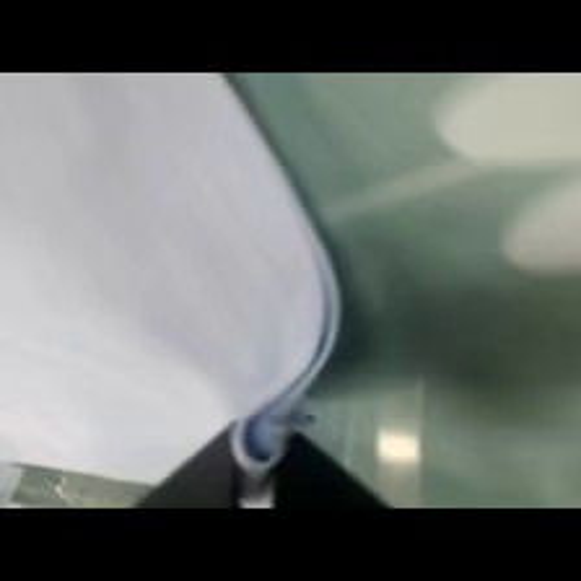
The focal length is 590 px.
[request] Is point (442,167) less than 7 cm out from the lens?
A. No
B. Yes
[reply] A
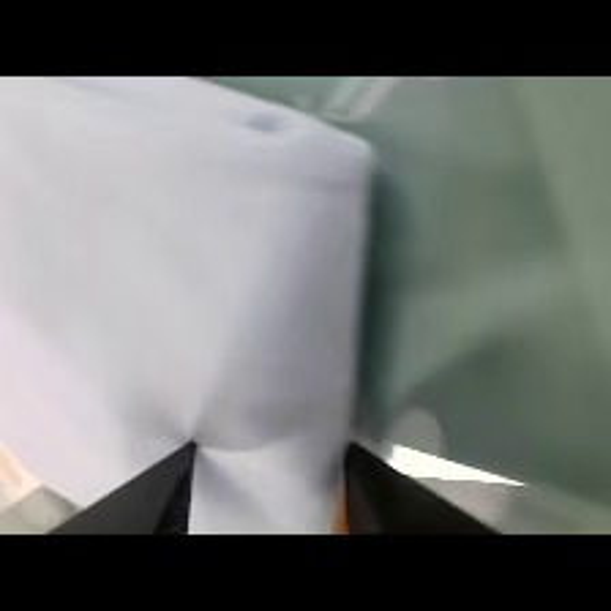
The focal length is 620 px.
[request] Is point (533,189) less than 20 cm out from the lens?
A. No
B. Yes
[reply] B
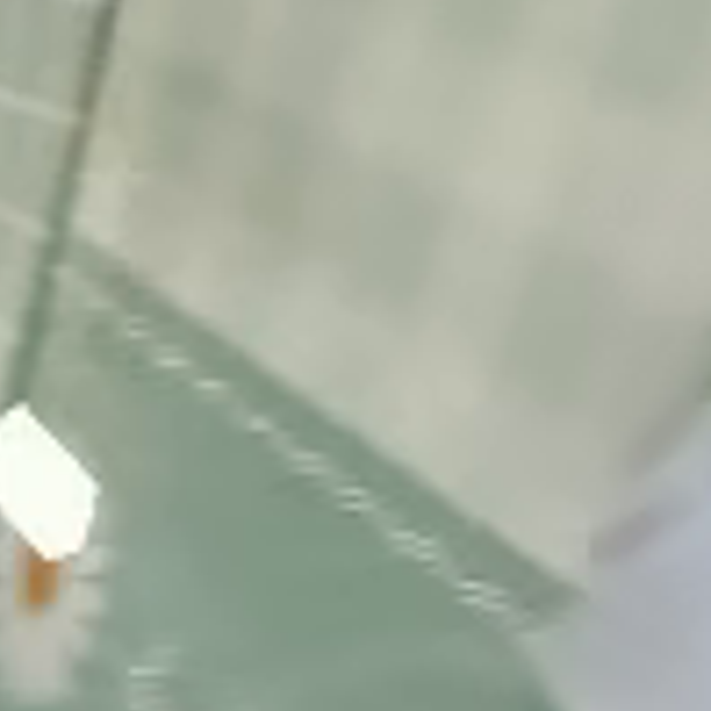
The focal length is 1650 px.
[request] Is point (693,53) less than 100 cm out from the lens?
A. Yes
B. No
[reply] A
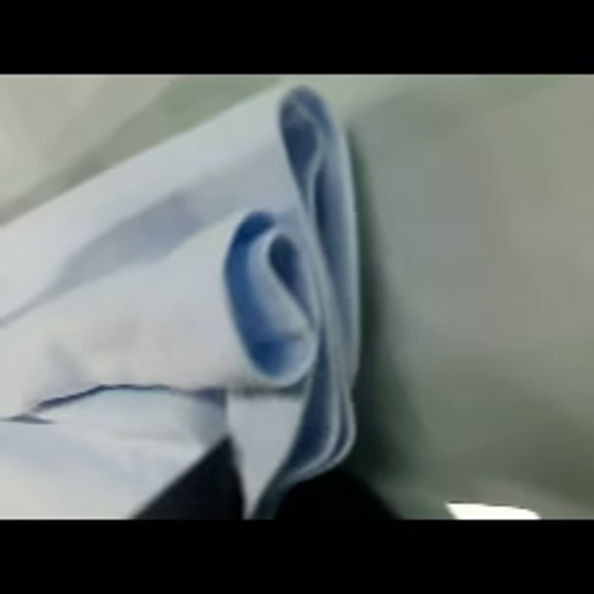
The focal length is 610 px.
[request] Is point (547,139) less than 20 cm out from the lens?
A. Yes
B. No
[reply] A
